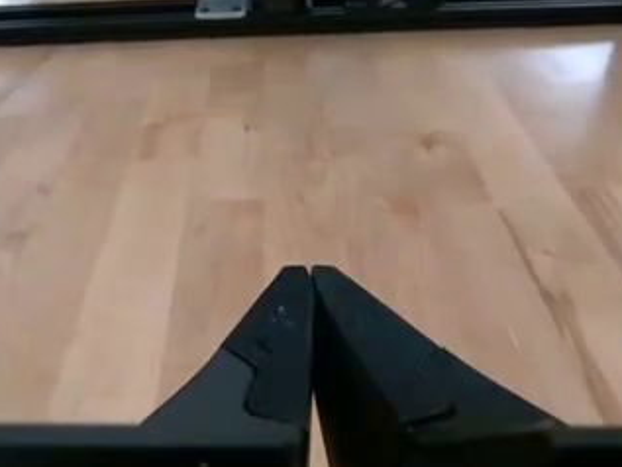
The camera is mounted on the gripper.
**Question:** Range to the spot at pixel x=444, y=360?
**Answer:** Roughly 0.075 m.

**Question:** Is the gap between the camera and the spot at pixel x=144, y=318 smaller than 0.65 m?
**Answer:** Yes.

